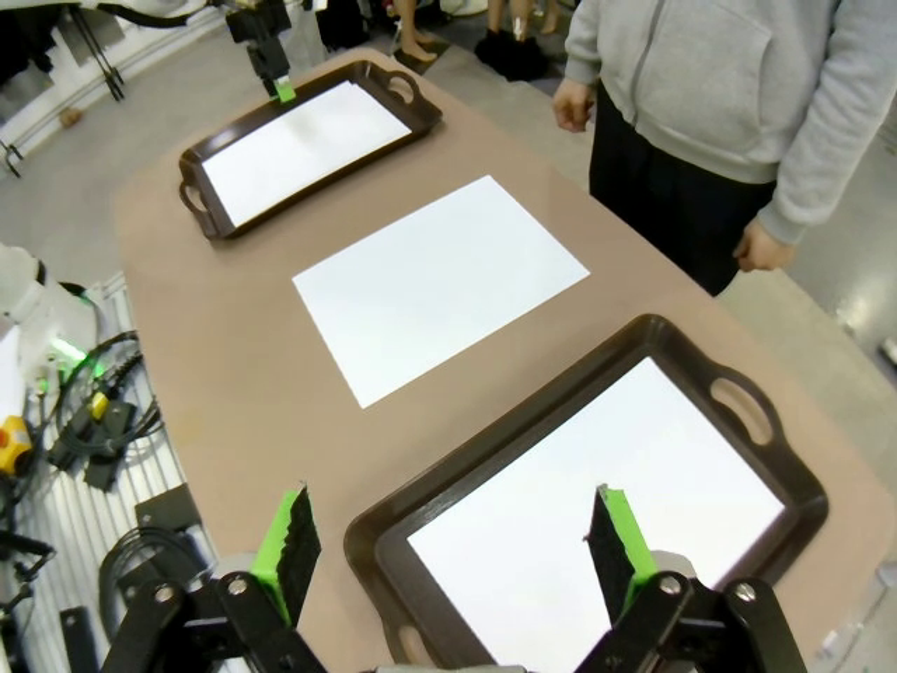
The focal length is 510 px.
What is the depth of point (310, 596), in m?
0.423
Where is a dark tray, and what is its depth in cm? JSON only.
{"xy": [407, 595], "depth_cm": 40.9}
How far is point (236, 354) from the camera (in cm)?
56.4
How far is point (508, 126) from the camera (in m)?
2.093
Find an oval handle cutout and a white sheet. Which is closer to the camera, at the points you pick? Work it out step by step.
Oval handle cutout: pixel (726, 391), depth: about 45.7 cm
White sheet: pixel (453, 272), depth: about 58.1 cm
Comparison: 45.7 < 58.1
Answer: oval handle cutout
